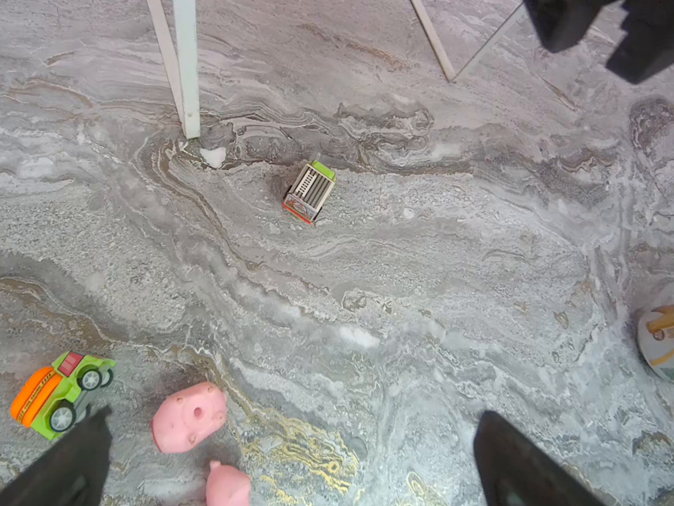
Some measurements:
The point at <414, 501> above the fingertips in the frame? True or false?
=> False.
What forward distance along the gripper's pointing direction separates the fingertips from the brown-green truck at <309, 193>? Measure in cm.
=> About 19.8 centimeters.
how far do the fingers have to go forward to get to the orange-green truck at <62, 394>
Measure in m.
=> That'd be 0.089 meters.
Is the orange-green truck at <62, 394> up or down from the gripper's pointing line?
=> It's down.
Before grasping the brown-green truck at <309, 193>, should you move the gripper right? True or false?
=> True
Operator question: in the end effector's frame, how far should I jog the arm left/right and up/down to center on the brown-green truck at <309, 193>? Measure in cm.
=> You'd move 1.3 centimeters right and 2.4 centimeters down.
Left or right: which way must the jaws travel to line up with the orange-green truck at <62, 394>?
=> Left, I think.
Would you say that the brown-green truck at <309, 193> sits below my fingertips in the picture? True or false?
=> False.
